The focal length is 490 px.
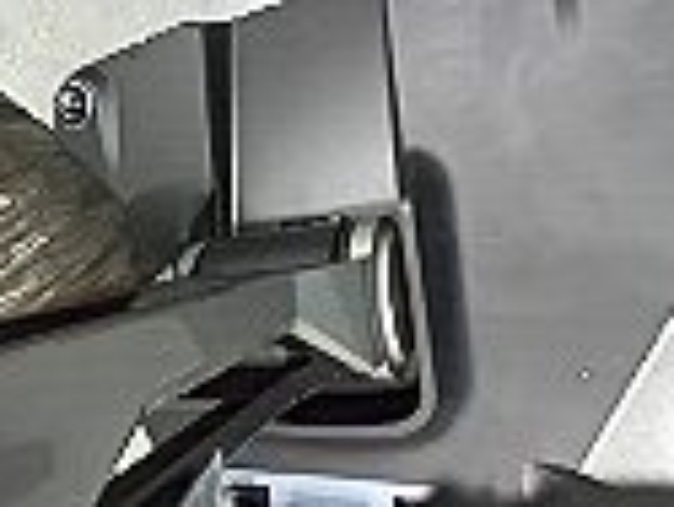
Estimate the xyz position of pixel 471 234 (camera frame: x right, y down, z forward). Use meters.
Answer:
(0.103, -0.015, 0.381)

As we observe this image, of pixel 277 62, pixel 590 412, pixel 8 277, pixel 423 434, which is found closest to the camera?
pixel 8 277

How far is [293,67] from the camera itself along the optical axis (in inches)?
19.64

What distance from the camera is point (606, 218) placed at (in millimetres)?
358

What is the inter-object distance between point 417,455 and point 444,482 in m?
0.028

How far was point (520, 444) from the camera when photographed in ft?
1.202

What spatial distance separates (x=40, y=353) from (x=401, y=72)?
352 mm

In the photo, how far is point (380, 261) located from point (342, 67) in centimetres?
22.8

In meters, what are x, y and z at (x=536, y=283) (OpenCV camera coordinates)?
(0.145, 0.022, 0.367)

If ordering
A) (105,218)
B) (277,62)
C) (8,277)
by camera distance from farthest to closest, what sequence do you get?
1. (277,62)
2. (105,218)
3. (8,277)

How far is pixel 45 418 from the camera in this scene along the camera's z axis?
14.6 centimetres

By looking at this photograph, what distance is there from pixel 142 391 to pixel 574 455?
12.33 inches

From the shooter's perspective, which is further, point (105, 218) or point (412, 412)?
point (412, 412)

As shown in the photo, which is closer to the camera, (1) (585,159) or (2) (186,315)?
(2) (186,315)

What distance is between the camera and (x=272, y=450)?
0.438 metres

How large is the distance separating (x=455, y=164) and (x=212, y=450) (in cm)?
27.6

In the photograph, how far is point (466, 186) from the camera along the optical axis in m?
0.385

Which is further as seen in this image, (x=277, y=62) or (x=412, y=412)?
(x=277, y=62)

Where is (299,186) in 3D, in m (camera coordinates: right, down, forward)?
(-0.038, -0.067, 0.480)

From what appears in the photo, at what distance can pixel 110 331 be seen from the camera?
0.548 ft

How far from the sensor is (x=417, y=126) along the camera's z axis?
40.0 cm

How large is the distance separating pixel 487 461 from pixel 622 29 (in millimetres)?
328

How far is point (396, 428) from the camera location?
0.365 metres
